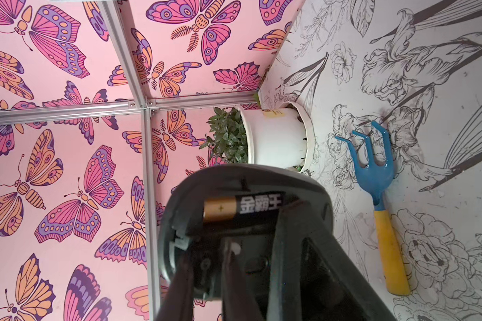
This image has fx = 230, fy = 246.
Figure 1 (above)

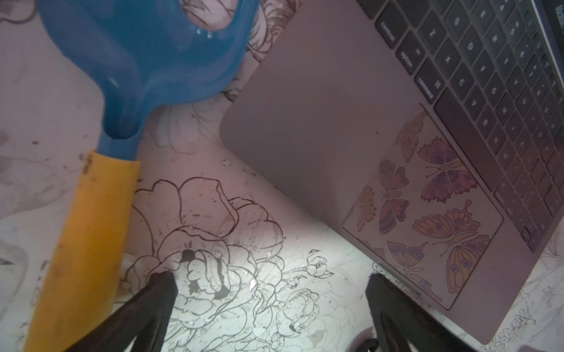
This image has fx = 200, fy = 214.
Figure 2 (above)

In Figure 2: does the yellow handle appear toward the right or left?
left
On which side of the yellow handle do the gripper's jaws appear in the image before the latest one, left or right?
left
